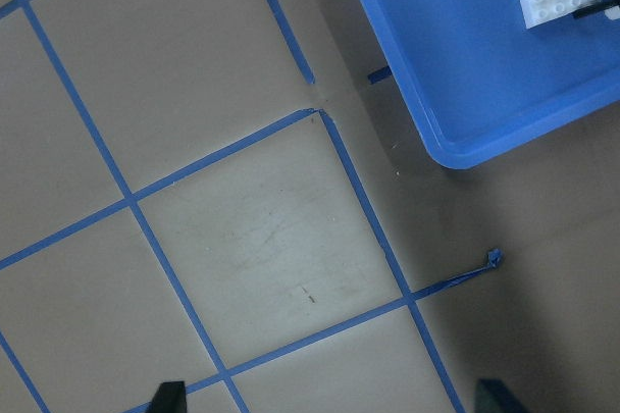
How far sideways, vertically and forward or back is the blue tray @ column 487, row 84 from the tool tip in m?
The gripper-frame move from the fingertips to the blue tray @ column 487, row 84 is 0.185 meters to the right, 0.159 meters up and 0.343 meters forward.

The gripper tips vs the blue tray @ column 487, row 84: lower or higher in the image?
In the image, the gripper tips appear lower than the blue tray @ column 487, row 84.

